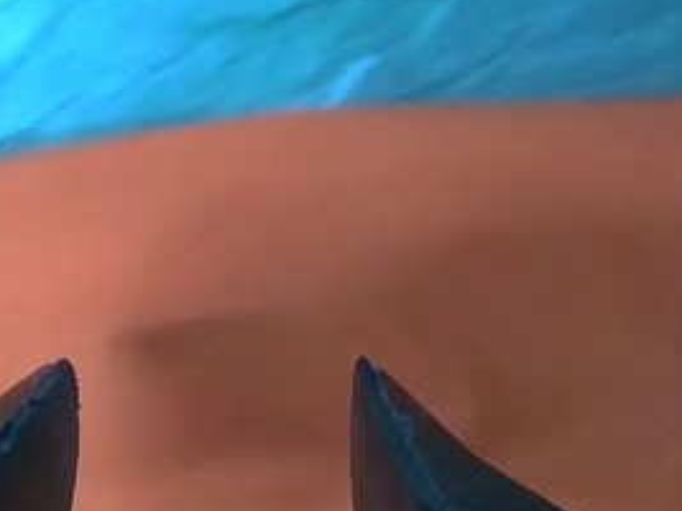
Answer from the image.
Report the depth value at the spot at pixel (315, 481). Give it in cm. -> 18.9 cm
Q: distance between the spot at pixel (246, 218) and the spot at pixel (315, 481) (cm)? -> 5.2 cm
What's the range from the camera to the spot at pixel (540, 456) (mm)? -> 191 mm
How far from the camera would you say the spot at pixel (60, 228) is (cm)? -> 17.4 cm
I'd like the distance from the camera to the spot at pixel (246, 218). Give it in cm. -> 17.6 cm
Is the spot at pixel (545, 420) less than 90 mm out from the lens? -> no
